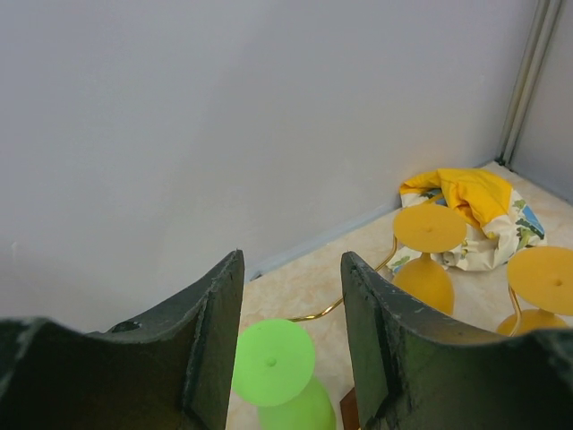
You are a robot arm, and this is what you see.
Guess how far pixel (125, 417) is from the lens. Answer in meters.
The distance between the lens and pixel (125, 417) is 0.053 metres.
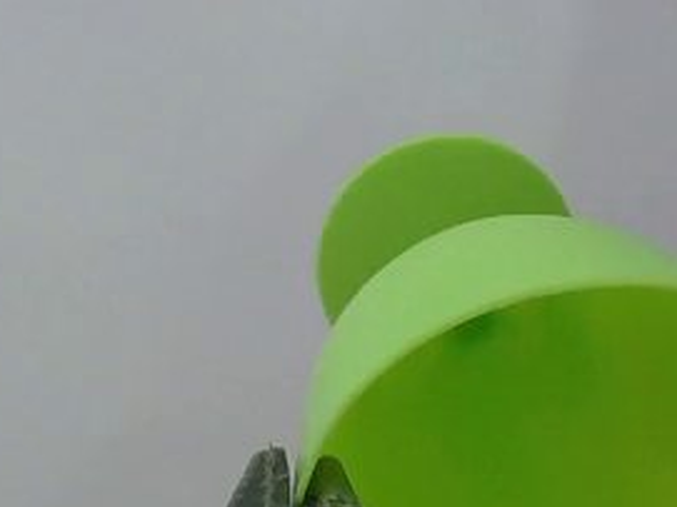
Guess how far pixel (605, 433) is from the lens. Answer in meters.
The distance between the lens and pixel (605, 433) is 0.190 metres.
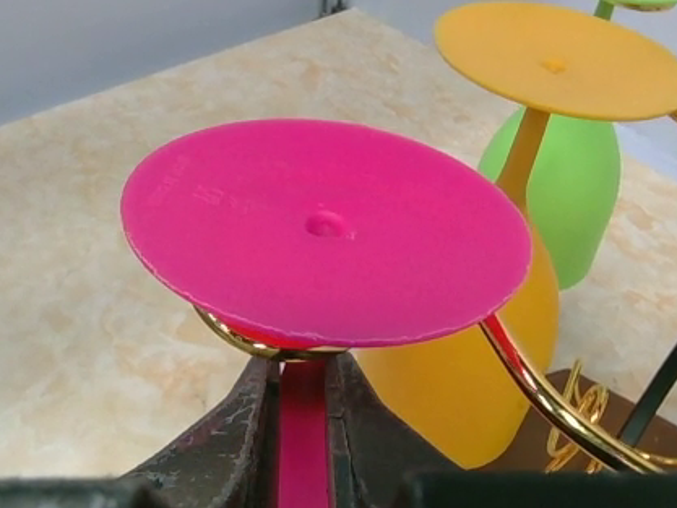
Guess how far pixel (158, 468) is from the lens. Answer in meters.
The distance between the lens and pixel (158, 468) is 0.081 metres.
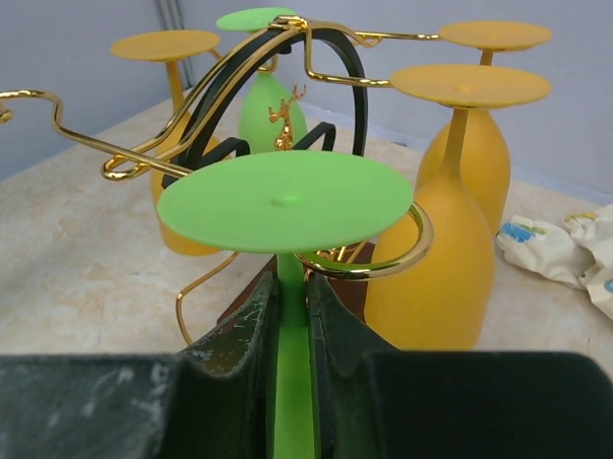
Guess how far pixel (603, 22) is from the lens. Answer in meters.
The distance between the lens and pixel (603, 22) is 0.451 metres.
